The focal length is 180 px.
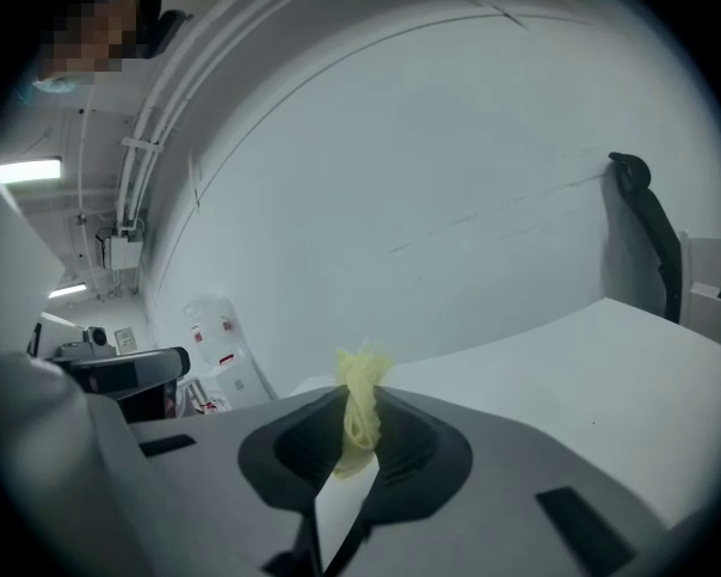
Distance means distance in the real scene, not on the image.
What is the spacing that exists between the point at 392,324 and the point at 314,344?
424 mm

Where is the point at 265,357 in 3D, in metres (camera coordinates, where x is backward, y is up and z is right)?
(-1.071, -0.455, -0.632)

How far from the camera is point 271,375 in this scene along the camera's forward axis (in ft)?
3.554

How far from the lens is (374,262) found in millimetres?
695

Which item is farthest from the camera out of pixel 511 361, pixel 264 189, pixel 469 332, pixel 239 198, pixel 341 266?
pixel 239 198

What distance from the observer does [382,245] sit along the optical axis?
2.210ft

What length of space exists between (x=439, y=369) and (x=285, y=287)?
797 millimetres

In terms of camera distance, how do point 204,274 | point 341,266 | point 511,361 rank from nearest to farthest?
1. point 511,361
2. point 341,266
3. point 204,274

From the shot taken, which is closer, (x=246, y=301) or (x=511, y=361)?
(x=511, y=361)

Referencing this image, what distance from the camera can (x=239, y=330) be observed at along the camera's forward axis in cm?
114.5

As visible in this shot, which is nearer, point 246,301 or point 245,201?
point 245,201

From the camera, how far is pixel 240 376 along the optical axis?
1019 mm

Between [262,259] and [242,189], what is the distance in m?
0.482

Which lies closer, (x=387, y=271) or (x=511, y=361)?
(x=511, y=361)

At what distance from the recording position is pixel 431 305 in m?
0.634

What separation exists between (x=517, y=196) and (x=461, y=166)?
0.723 feet

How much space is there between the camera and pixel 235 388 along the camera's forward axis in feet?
3.138

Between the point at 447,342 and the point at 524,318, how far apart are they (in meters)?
0.304

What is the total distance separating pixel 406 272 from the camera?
2.145 ft

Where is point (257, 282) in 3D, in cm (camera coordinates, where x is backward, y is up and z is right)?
(-97.6, 3.9, -60.4)

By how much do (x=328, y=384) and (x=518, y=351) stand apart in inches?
18.79

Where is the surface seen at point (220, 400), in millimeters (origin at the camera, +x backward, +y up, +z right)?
(-914, -749, -957)

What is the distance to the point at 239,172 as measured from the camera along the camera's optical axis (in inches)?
36.25
